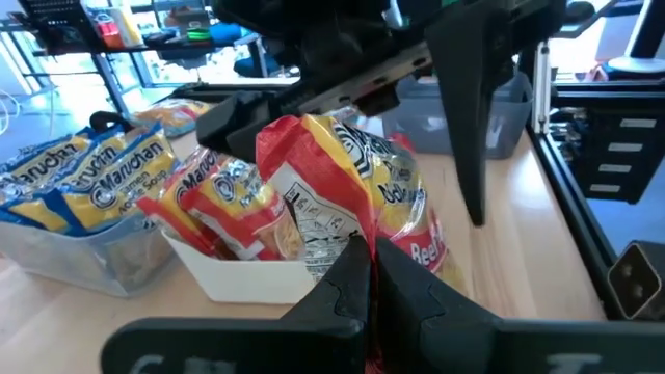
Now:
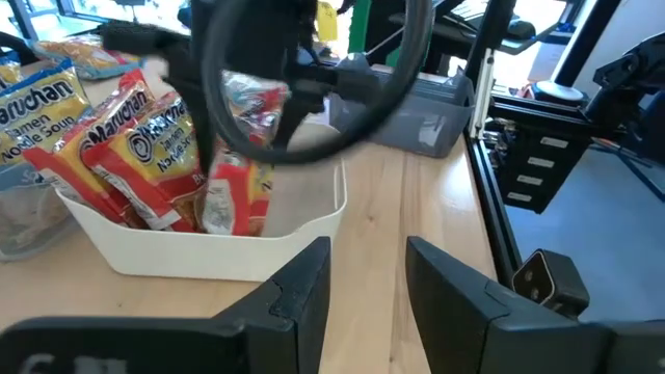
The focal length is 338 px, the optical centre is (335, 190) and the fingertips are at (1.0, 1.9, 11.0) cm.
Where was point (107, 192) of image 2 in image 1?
[199, 230]
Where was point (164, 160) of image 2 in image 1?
[245, 197]
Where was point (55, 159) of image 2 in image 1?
[159, 205]
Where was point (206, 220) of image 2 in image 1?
[285, 248]
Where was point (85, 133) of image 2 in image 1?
[180, 181]
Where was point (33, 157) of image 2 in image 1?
[143, 205]
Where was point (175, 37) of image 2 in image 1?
[250, 101]
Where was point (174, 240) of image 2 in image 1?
[258, 268]
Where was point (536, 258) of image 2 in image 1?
[632, 250]
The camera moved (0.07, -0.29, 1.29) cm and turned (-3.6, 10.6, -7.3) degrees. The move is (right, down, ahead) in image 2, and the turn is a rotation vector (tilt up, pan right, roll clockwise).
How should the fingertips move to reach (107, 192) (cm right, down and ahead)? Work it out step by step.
Match in image 1: (199, 230)
Lens distortion: small, but the parallax is too slight for a reliable depth
Depth by eye ≈ 22.5 cm
Right of the camera ≈ -15.4 cm
Down from the camera ≈ 0.1 cm
Offset = (right, down, depth) - fingertips = (-15.4, 0.1, 22.5) - (1.0, 1.9, 11.0) = (-16.4, -1.8, 11.5) cm
Would the fingertips close on that exact spot? no
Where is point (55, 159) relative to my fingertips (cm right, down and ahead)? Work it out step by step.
Match in image 1: (159, 205)
Lens distortion: small, but the parallax is too slight for a reliable depth
Depth by eye ≈ 19.7 cm
Right of the camera ≈ -16.6 cm
Down from the camera ≈ -1.8 cm
Offset = (right, down, depth) - fingertips = (-16.6, -1.8, 19.7) - (1.0, 1.9, 11.0) = (-17.6, -3.7, 8.7) cm
Would the fingertips close on that exact spot? no
